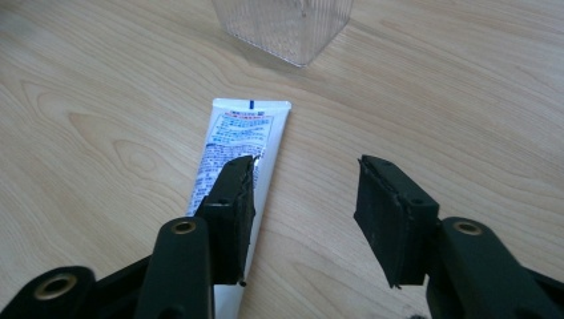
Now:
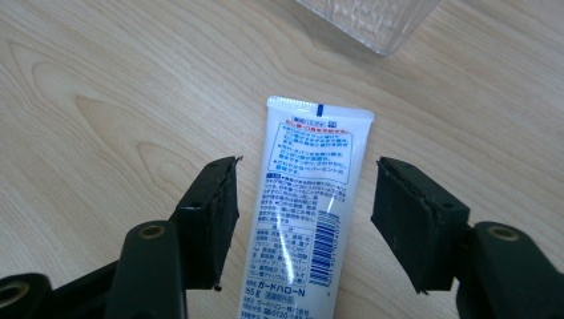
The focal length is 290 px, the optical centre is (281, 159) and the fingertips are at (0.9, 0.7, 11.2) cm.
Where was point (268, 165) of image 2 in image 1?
[207, 139]
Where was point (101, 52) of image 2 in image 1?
[91, 82]
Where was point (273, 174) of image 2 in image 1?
[210, 144]
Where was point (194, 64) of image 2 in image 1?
[160, 84]
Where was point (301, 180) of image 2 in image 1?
[231, 146]
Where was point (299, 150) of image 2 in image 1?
[233, 130]
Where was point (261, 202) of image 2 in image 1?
[200, 162]
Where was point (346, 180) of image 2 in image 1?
[265, 144]
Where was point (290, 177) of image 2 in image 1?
[223, 145]
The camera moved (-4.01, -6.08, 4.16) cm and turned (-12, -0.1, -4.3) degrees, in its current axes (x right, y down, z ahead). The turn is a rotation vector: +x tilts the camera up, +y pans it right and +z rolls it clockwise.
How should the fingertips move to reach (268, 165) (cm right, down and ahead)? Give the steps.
Match in image 1: (207, 139)
Lens distortion: small
Without the rotation = (207, 139) rotated by (12, 0.1, 4.3) degrees = (209, 70)
Disparity in y = 70 − 165 = -95 px
Pixels from centre = 70 − 159 = -89 px
Depth = (focal length × move down − pixels from centre × move ahead) ÷ disparity = (290 × (-6.08) − (-89) × 4.16) ÷ (-95) = (-1763.2 − (-370.24)) ÷ (-95) = -1392.96 ÷ (-95) = 14.7 cm
Right of the camera = (x − centre x) × depth ÷ focal length = (268 − 281) × 14.7 ÷ 290 = -0.7 cm
Down from the camera = (y − centre y) × depth ÷ focal length = (165 − 159) × 14.7 ÷ 290 = 0.3 cm
Offset = (right, down, depth) − fingertips = (-0.7, 0.3, 14.7) − (0.9, 0.7, 11.2) = (-1.6, -0.4, 3.5) cm
Is that point where the fingertips would close? no
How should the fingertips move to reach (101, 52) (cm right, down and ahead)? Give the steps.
Match in image 1: (91, 82)
Lens distortion: small
Without the rotation = (91, 82) rotated by (12, 0.1, 4.3) degrees = (84, -4)
Disparity in y = -4 − 52 = -56 px
Pixels from centre = -4 − 159 = -163 px
Depth = (focal length × move down − pixels from centre × move ahead) ÷ disparity = (290 × (-6.08) − (-163) × 4.16) ÷ (-56) = (-1763.2 − (-678.08)) ÷ (-56) = -1085.12 ÷ (-56) = 19.4 cm
Right of the camera = (x − centre x) × depth ÷ focal length = (101 − 281) × 19.4 ÷ 290 = -12.0 cm
Down from the camera = (y − centre y) × depth ÷ focal length = (52 − 159) × 19.4 ÷ 290 = -7.2 cm
Offset = (right, down, depth) − fingertips = (-12.0, -7.2, 19.4) − (0.9, 0.7, 11.2) = (-12.9, -7.9, 8.2) cm
Is that point where the fingertips would close? no
